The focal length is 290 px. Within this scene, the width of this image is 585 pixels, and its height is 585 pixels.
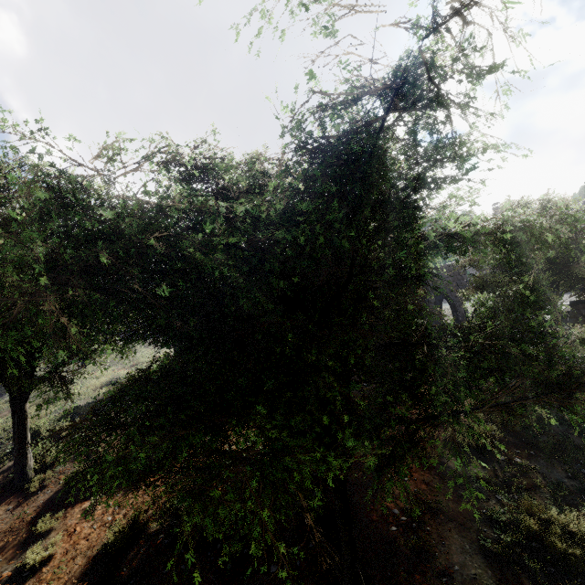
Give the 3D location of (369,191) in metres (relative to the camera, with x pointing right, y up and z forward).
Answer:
(0.59, 0.77, 2.22)

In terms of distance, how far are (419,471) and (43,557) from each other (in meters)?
8.63

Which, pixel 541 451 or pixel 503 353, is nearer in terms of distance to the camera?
pixel 503 353

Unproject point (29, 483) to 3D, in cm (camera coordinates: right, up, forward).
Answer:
(-782, -570, 870)

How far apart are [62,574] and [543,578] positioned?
9004mm

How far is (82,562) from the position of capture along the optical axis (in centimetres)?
621

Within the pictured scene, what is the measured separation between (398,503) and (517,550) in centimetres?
200

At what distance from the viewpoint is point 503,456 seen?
6871mm

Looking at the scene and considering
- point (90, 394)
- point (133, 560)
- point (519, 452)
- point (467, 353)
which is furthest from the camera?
point (90, 394)

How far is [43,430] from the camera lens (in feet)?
36.7

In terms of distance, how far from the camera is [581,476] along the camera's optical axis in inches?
248

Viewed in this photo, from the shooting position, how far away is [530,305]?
11.9ft

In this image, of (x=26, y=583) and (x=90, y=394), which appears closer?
(x=26, y=583)

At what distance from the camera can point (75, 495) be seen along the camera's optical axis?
26.2 feet

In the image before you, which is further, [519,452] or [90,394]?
[90,394]

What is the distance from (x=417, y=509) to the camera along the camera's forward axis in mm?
2980

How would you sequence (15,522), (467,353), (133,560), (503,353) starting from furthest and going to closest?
(15,522), (133,560), (467,353), (503,353)

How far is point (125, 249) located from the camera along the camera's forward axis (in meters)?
2.24

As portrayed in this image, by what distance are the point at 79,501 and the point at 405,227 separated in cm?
1038

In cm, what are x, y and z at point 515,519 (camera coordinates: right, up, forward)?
(429, -436, 561)

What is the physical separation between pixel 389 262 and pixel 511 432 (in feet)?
25.9

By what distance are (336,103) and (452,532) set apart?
731 centimetres

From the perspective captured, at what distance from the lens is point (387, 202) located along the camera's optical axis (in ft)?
7.90
